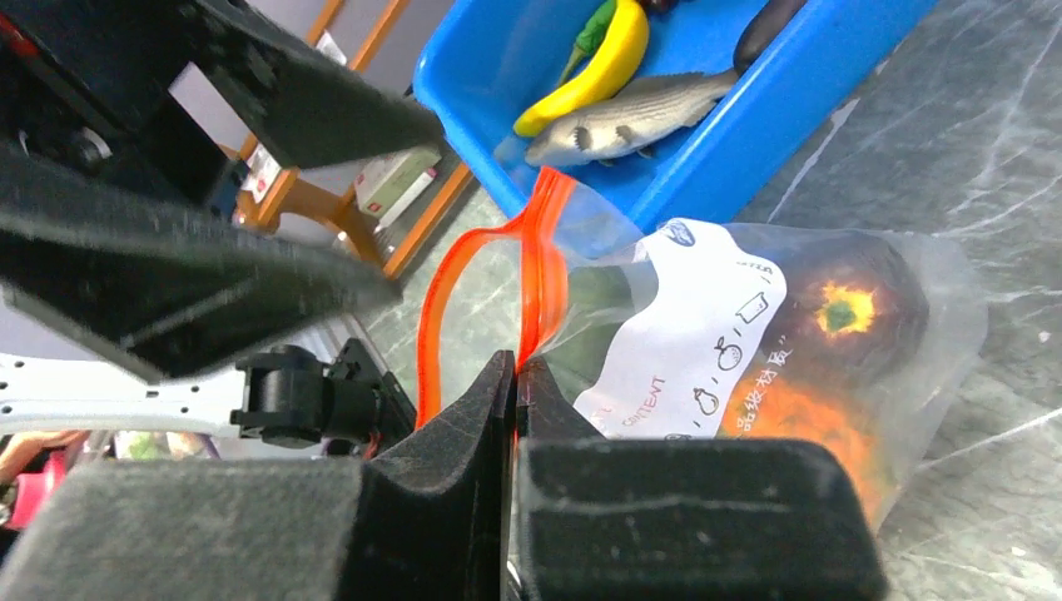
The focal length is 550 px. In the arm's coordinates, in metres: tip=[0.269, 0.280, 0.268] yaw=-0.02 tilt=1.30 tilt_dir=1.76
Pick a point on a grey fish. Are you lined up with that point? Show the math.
Grey fish: pixel (614, 128)
Where the gripper would land if lowered straight down: (781, 443)
Gap right in the image ≈ -0.077 m
Gap up in the image ≈ 0.246 m
Image right, in the arm's axes = (cos(yaw), sin(yaw)) = (cos(-0.02), sin(-0.02)) = (1.000, -0.020)
Image up, in the arm's axes = (-sin(yaw), cos(yaw)) = (0.020, 1.000)
Move = gap right · image right + gap up · image up = -0.077 · (1.000, -0.020) + 0.246 · (0.020, 1.000) = (-0.072, 0.248) m
Target = tip + move = (0.269, 0.280) + (-0.072, 0.248) = (0.197, 0.528) m
Distance to move = √((-0.072)² + 0.248²) = 0.258 m
Lined up (within 0.02 m)? 0.258 ≥ 0.02, so no
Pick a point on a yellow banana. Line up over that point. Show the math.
Yellow banana: pixel (610, 69)
Where the gripper would land if lowered straight down: (781, 443)
Gap right in the image ≈ -0.080 m
Gap up in the image ≈ 0.311 m
Image right, in the arm's axes = (cos(yaw), sin(yaw)) = (cos(-0.02), sin(-0.02)) = (1.000, -0.020)
Image up, in the arm's axes = (-sin(yaw), cos(yaw)) = (0.020, 1.000)
Move = gap right · image right + gap up · image up = -0.080 · (1.000, -0.020) + 0.311 · (0.020, 1.000) = (-0.074, 0.313) m
Target = tip + move = (0.269, 0.280) + (-0.074, 0.313) = (0.195, 0.593) m
Distance to move = √((-0.074)² + 0.313²) = 0.322 m
Already lined up (within 0.02 m)? 0.322 ≥ 0.02, so no
